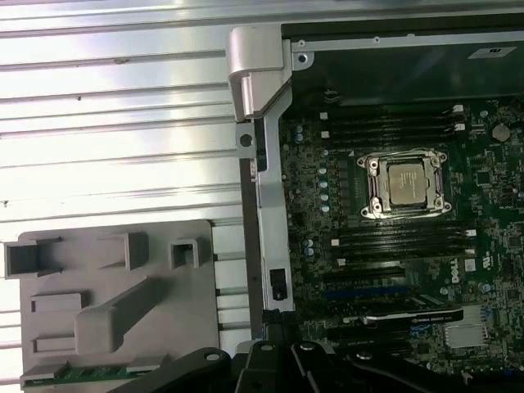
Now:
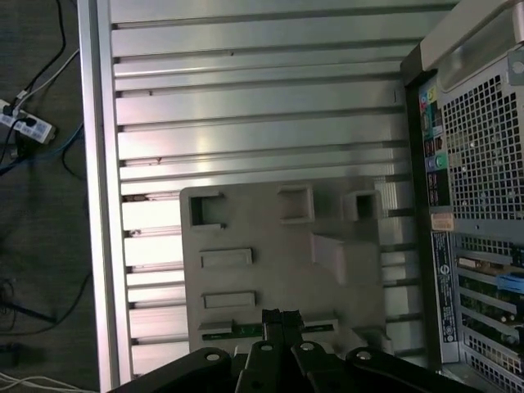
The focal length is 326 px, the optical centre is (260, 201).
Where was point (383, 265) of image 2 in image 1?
[218, 308]
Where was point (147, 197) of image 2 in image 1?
out of view
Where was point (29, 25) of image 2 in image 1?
out of view
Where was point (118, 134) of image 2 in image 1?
out of view
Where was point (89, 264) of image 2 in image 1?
hidden
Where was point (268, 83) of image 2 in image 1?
[110, 128]
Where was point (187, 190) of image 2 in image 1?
[24, 235]
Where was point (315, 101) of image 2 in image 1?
[156, 147]
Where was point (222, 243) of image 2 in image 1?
[57, 287]
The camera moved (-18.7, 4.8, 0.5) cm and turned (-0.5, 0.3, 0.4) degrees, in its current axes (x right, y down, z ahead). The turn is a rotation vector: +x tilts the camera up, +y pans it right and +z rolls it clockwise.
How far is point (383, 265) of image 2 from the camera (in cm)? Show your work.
Match in image 1: (218, 308)
Lens distortion: small
Without the rotation = (218, 308) rotated by (0.5, -0.3, -0.4) degrees = (217, 305)
Shift in x = 217 − 383 = -166 px
Pixels from centre = 217 − 260 = -43 px
Depth = (focal length × move right − pixels from centre × move ahead) / shift = (326 × (-18.7) − (-43) × 0.5) / (-166) = (-6096.2 − (-21.5)) / (-166) = -6074.7 / (-166) = 36.6 cm
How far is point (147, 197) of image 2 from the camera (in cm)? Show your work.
Match in image 1: out of view, so can't triangulate
Depth by eye ≈ 36.6 cm
